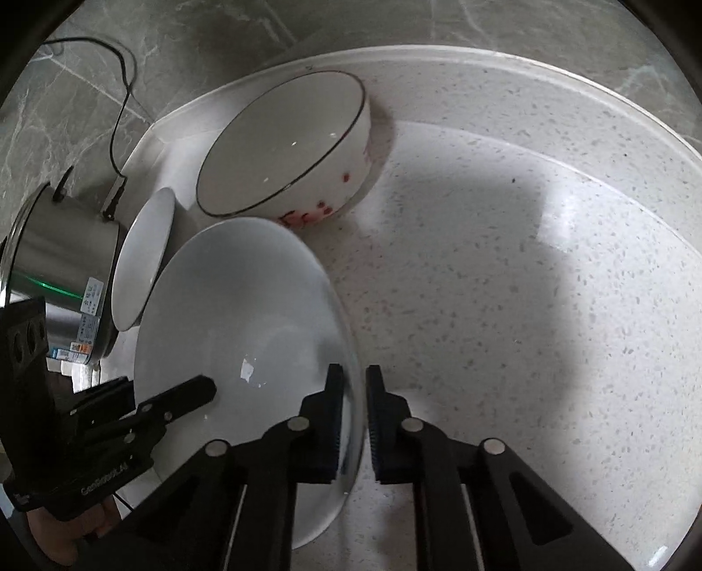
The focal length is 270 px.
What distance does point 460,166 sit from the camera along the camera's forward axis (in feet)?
0.38

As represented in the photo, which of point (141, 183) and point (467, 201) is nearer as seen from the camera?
point (467, 201)

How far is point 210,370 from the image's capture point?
158 mm

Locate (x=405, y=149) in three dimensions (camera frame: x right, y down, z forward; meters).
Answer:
(0.031, -0.088, 0.132)

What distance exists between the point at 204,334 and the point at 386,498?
0.15 metres

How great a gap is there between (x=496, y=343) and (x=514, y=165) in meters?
0.09

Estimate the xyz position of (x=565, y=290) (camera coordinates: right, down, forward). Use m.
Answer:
(0.088, -0.006, 0.085)

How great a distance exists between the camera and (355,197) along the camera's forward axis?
0.455 feet

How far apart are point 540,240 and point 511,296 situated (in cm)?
3.1

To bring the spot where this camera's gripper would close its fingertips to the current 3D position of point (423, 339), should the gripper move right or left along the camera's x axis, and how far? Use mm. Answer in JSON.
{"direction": "right", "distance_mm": 29}

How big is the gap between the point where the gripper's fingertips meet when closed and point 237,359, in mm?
76

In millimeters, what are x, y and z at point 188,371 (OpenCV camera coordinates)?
(-110, 45, 154)

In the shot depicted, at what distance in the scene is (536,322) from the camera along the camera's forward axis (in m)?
0.09

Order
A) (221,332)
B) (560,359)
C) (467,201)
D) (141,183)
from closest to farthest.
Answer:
(560,359) < (467,201) < (221,332) < (141,183)

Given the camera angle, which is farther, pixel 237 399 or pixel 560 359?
pixel 237 399

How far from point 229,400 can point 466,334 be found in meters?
0.14

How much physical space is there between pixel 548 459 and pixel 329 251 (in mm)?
143

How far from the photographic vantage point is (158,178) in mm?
294

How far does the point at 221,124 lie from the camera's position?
0.756 feet

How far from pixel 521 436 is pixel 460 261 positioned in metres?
0.08

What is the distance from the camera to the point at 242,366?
0.15 meters

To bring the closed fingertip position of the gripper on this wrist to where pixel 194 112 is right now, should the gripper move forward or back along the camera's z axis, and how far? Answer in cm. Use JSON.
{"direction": "forward", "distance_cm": 8.8}

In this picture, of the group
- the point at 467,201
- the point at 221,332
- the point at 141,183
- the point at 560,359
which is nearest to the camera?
the point at 560,359

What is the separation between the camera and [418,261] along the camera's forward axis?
0.12m

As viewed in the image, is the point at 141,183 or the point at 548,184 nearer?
the point at 548,184

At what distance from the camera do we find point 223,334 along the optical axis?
159 millimetres

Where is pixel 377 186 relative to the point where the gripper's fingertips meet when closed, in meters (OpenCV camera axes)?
(0.013, -0.100, 0.005)
